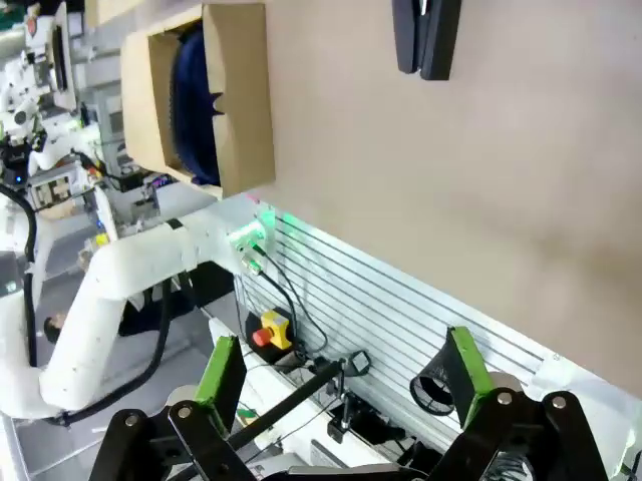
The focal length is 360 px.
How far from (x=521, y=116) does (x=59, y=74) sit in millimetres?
2216

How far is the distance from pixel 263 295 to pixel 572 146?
33.09 inches

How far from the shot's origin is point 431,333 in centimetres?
58.8

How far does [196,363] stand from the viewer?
3.530m

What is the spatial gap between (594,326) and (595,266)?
0.057 metres

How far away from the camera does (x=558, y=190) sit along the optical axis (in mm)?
238

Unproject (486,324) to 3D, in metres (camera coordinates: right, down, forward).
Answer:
(0.246, 0.113, 0.499)

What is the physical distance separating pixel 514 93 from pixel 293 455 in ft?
3.655

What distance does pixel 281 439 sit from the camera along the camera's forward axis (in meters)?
1.023

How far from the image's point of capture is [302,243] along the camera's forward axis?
0.750 meters

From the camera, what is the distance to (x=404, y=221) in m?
0.363

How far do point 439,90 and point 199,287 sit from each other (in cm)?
226.4

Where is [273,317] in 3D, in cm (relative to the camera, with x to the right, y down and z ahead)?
(-11.9, 17.2, 89.5)

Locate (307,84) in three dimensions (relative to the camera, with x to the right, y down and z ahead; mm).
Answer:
(-15, -183, 381)

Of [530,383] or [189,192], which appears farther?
[189,192]

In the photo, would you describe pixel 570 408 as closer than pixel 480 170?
Yes

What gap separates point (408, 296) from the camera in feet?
1.958

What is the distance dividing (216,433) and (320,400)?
803 millimetres

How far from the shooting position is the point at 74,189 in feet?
8.128

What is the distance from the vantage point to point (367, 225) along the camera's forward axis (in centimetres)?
40.1

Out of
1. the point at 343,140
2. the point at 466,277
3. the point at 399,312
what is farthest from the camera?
the point at 399,312

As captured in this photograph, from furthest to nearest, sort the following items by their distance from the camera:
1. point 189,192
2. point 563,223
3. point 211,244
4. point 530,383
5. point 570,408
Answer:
point 189,192 > point 211,244 > point 530,383 > point 563,223 > point 570,408

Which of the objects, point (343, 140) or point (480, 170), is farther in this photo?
point (343, 140)
